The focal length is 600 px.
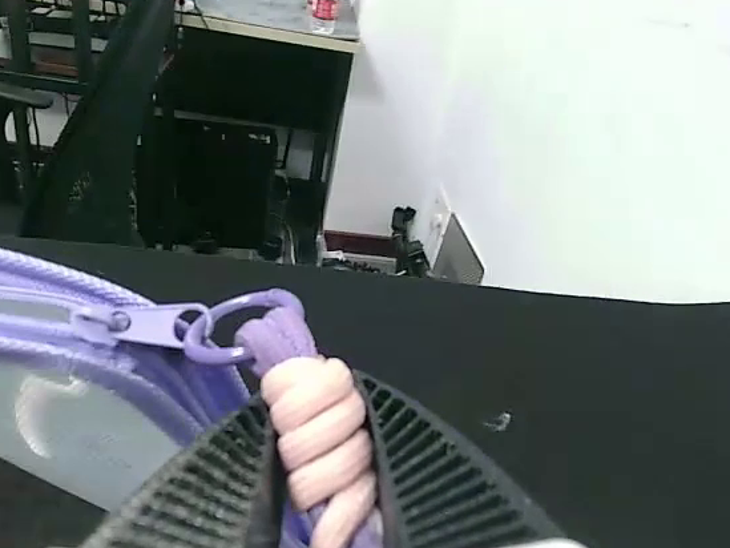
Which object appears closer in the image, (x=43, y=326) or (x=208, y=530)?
(x=208, y=530)

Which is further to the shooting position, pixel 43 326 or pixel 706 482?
pixel 706 482

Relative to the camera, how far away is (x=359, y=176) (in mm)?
1813

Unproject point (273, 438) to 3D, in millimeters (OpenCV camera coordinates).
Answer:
(-17, 30, 110)

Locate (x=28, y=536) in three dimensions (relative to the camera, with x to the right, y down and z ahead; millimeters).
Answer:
(-159, 124, 286)

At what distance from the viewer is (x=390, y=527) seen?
0.308ft

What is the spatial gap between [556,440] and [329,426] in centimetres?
31.8

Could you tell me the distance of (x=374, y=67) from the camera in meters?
1.653

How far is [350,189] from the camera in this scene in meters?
1.838

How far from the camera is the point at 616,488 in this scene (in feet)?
1.201

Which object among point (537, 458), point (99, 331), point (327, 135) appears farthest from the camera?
point (327, 135)

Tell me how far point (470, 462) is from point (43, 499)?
282 millimetres

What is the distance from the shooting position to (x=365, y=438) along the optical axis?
11.4 cm

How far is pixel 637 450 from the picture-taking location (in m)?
0.395

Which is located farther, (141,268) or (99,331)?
(141,268)

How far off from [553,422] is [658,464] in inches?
2.70

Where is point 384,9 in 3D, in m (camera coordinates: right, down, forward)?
(0.052, -0.690, 1.582)

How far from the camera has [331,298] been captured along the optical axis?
1.527 ft

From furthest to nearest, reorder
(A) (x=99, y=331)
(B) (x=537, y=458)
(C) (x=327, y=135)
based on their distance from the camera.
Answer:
(C) (x=327, y=135) > (B) (x=537, y=458) > (A) (x=99, y=331)

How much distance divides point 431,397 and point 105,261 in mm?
265

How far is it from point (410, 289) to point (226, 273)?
147 millimetres

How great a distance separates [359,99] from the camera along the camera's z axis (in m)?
1.692
